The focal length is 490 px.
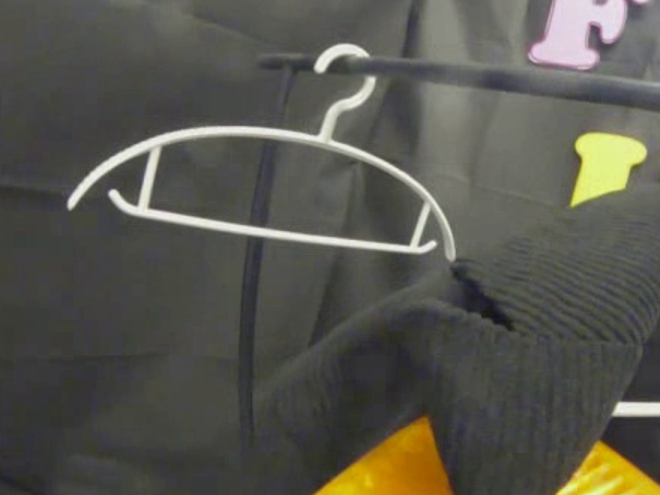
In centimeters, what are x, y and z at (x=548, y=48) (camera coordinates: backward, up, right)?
(-99.3, 55.5, 52.4)

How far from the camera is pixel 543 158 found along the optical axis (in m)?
1.023

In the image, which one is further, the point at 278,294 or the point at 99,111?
the point at 278,294

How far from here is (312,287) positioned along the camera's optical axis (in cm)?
127.1

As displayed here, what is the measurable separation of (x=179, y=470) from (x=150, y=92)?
0.987m

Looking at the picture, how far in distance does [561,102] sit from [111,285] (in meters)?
1.097

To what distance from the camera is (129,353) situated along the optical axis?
0.944m

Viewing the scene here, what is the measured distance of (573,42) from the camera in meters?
0.945

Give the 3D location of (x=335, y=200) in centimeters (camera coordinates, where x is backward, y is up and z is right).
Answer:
(-124.3, 13.7, 1.3)

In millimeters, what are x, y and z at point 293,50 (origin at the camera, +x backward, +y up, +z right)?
(-1009, 495, -106)

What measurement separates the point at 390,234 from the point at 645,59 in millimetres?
811

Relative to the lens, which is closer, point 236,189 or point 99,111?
point 99,111

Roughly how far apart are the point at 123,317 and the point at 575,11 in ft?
4.314

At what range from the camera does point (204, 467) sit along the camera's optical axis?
1.123 meters

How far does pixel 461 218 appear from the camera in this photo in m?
1.167

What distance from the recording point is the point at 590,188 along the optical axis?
93.9 cm

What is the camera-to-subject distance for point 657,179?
33.16 inches

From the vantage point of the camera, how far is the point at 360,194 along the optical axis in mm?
1263

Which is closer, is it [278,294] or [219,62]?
[219,62]

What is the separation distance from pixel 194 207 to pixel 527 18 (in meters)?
0.979

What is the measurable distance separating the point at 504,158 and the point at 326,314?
67.6 cm
